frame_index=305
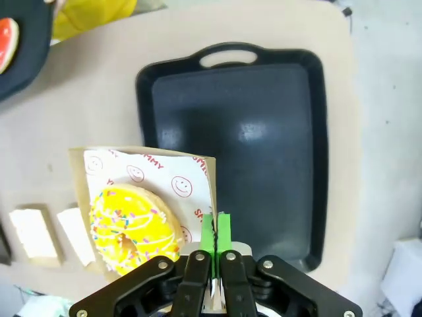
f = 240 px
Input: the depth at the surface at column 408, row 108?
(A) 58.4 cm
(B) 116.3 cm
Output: B
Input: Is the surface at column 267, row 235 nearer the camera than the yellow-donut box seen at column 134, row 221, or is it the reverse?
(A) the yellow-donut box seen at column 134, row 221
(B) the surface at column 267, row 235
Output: A
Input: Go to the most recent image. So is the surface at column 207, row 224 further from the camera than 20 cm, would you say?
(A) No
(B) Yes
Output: A
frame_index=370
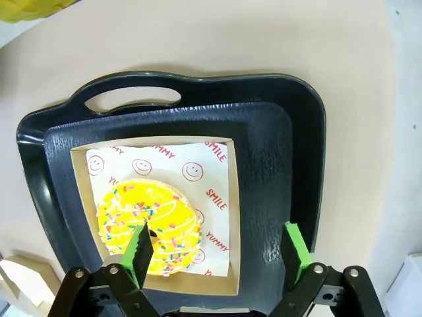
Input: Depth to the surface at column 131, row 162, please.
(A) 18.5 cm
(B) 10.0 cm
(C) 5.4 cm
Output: A
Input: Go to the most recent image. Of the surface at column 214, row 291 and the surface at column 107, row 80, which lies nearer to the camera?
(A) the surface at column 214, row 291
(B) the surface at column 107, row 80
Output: B
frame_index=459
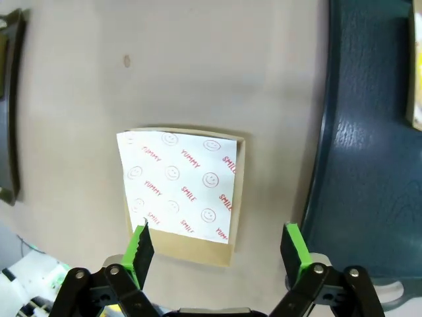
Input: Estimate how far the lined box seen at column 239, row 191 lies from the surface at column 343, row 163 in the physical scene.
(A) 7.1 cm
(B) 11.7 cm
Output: B
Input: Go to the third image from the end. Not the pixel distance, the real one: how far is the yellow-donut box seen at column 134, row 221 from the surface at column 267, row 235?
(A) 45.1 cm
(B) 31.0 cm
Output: B
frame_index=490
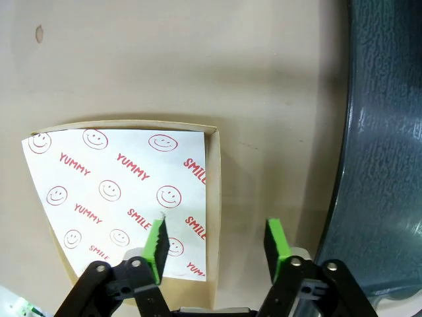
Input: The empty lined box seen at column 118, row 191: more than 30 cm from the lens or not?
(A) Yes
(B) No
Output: B
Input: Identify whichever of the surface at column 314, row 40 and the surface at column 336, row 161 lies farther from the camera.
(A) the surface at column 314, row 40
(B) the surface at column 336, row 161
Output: B
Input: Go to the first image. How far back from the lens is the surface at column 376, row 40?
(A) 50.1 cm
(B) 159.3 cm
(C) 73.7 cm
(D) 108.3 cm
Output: D
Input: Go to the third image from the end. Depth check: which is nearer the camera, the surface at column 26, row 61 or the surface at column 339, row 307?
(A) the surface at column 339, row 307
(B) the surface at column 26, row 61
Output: A
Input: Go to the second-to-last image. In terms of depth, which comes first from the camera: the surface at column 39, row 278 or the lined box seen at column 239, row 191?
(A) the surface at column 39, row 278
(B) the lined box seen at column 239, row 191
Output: B
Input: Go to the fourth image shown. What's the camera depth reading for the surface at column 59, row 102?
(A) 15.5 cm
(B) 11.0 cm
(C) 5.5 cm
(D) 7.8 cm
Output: A
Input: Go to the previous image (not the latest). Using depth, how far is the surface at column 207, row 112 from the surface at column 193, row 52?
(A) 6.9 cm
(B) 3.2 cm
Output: A
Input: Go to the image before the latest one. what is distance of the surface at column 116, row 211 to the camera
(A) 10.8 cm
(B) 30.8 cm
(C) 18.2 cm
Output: B
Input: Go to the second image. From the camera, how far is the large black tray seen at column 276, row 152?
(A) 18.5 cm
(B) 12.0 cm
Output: A
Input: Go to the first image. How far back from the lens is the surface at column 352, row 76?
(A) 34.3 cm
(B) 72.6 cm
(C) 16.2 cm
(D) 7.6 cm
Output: A
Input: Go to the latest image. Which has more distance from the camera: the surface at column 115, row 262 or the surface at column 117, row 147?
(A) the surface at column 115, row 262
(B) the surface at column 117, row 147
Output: A
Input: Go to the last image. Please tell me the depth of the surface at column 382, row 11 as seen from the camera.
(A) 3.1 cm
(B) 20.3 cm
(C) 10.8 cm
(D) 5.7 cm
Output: C
